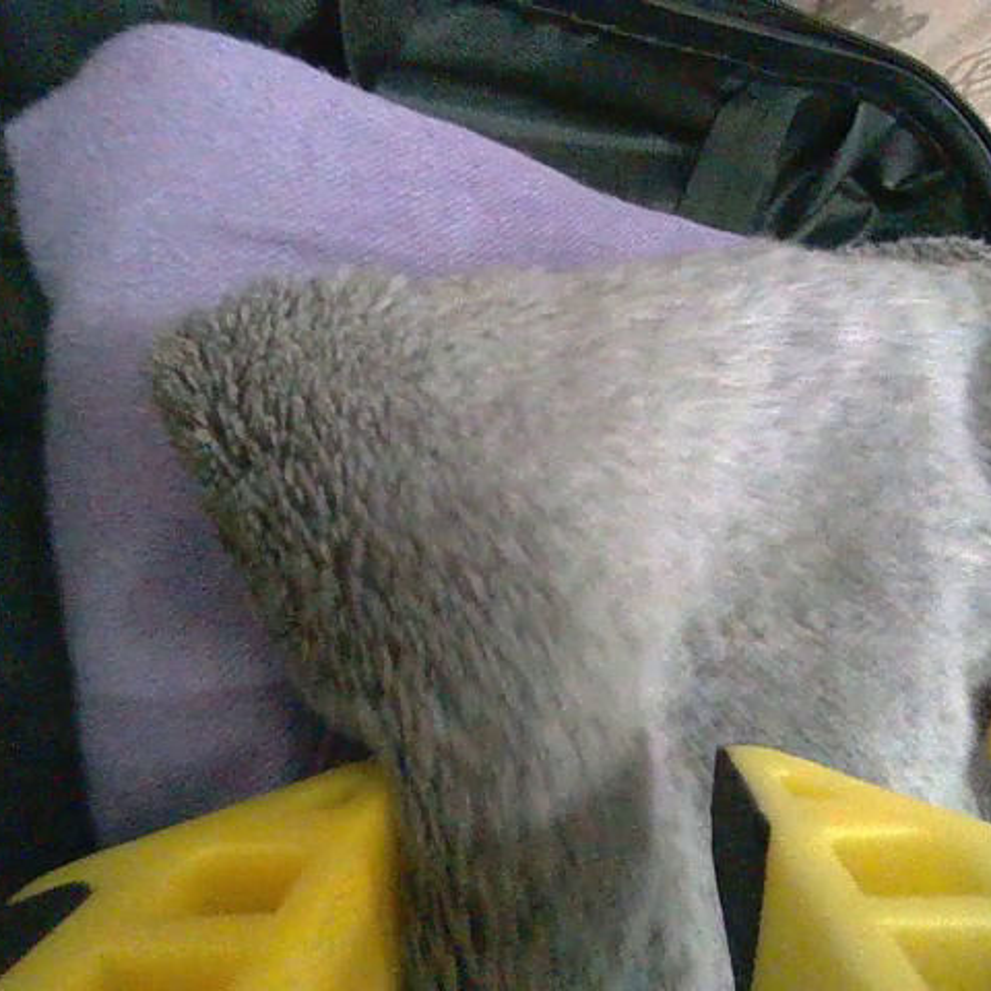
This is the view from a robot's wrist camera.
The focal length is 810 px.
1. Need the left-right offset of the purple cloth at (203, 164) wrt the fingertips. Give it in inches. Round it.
left by 2 in
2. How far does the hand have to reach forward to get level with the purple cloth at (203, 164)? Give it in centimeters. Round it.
6 cm
